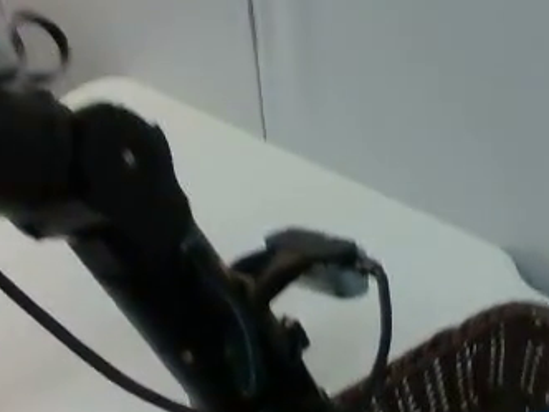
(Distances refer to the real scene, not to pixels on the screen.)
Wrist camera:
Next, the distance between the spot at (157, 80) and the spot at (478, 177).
around 37.8cm
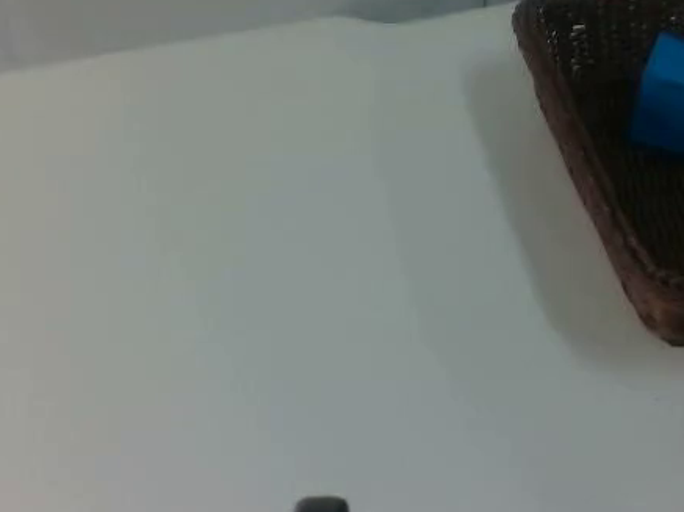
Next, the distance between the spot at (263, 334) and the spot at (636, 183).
around 25.5cm
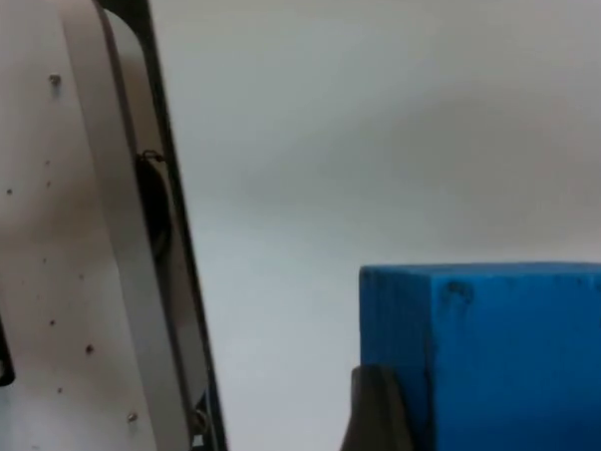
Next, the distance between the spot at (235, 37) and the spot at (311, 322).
around 12.4cm
